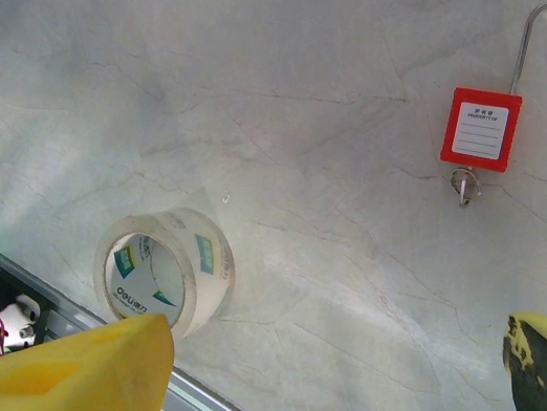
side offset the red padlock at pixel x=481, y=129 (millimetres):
87 to the right
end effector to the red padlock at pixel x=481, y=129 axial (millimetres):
163
